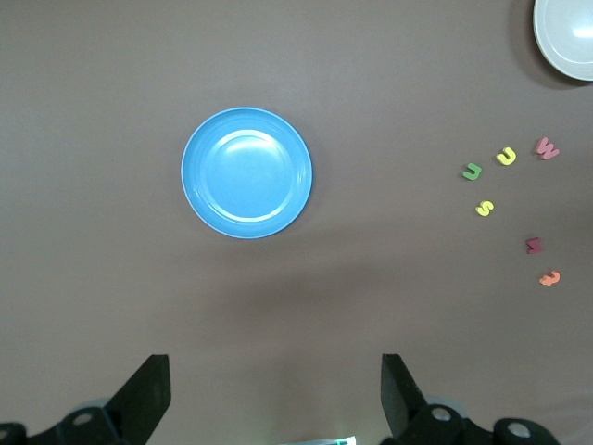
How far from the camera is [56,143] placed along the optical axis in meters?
0.553

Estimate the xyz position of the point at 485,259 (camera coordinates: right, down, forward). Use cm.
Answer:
(31.3, 5.5, 60.2)

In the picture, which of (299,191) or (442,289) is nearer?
(299,191)

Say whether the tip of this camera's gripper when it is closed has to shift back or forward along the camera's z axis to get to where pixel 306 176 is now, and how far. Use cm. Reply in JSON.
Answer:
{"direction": "forward", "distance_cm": 38.4}

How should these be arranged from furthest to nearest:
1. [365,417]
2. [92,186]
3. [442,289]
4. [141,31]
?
[365,417], [442,289], [92,186], [141,31]

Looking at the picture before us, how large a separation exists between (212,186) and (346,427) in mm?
501

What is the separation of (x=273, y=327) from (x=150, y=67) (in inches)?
18.04

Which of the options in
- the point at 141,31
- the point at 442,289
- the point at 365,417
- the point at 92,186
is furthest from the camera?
the point at 365,417

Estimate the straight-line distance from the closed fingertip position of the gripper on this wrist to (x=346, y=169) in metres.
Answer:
0.440

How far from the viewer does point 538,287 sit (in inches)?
24.16

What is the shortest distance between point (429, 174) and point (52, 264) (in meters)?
0.636

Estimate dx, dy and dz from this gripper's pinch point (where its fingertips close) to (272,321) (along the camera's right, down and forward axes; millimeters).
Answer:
(-35, 100, 454)

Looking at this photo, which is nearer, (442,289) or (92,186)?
(92,186)

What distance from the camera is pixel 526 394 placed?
65.6cm

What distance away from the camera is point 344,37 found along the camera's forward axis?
0.528 m

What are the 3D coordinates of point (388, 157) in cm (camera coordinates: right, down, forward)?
(14.0, -10.9, 56.5)

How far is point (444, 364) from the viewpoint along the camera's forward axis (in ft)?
2.102

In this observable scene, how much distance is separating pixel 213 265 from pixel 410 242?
1.080 ft

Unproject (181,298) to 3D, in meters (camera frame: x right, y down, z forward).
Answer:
(-0.200, 0.121, 0.607)

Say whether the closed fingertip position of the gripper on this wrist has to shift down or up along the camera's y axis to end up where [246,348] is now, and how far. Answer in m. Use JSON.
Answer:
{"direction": "down", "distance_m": 0.151}

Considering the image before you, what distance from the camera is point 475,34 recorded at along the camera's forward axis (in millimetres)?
530

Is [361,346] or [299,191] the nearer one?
[299,191]

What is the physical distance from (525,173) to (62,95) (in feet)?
2.406

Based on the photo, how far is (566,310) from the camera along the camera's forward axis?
0.623 metres

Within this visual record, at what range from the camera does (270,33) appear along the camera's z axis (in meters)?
0.526

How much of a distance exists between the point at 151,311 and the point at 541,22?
75.1 centimetres

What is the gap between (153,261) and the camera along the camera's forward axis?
59.4cm
